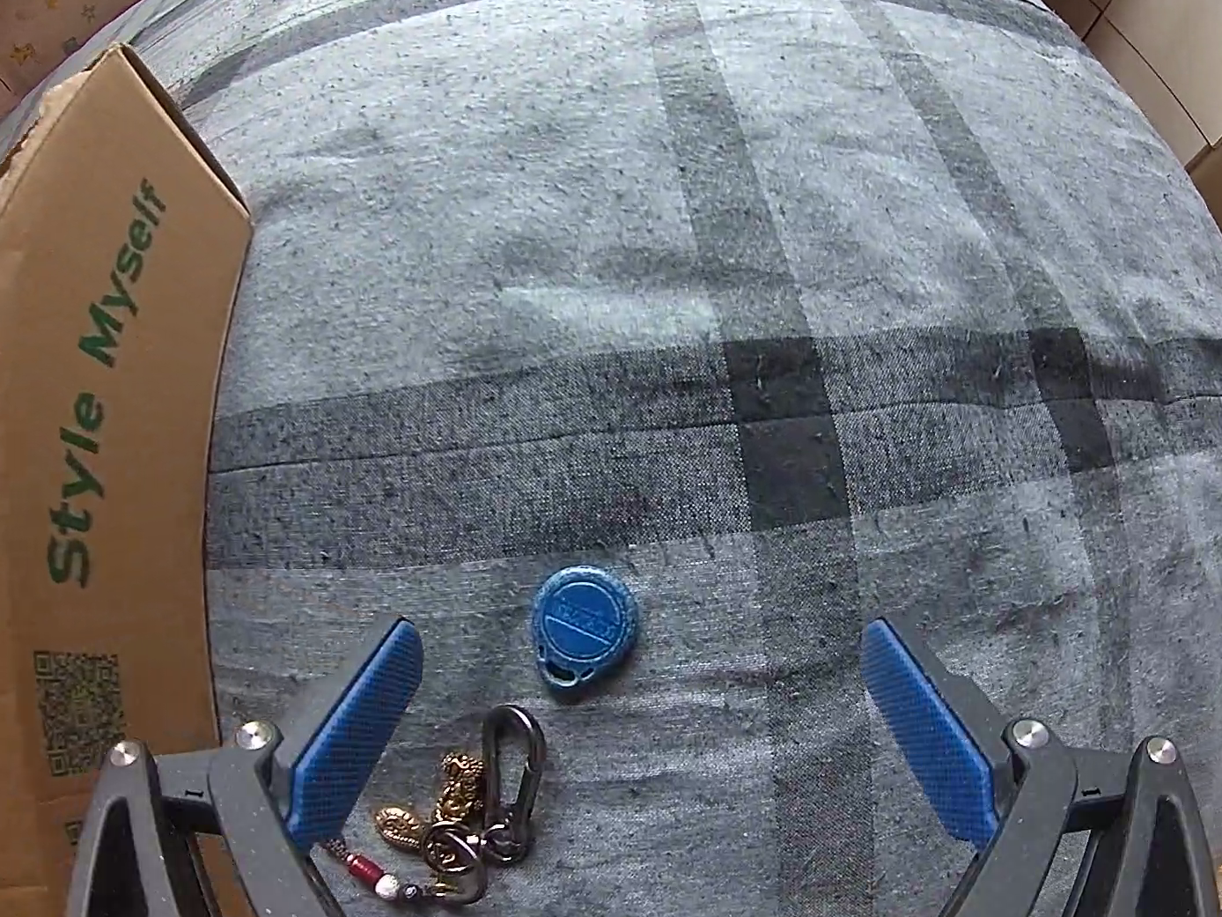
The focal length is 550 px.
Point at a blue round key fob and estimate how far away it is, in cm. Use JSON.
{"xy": [585, 627], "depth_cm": 13.4}
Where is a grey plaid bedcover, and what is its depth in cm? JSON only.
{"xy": [742, 250], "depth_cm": 16.5}
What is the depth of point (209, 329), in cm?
14.7
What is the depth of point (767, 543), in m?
0.142
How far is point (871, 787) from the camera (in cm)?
12.3
